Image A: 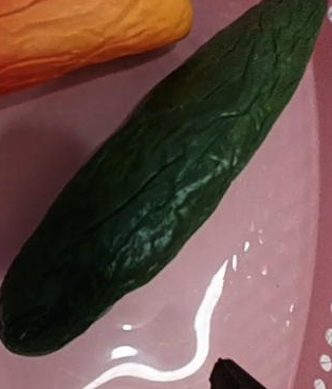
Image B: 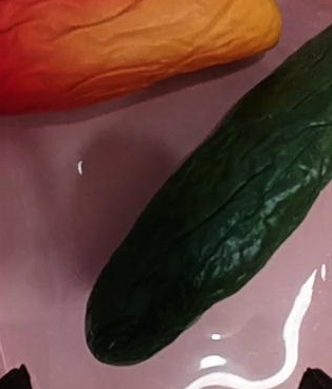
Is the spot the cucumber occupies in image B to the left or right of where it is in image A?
right
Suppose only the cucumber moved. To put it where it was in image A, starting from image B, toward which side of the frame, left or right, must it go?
left
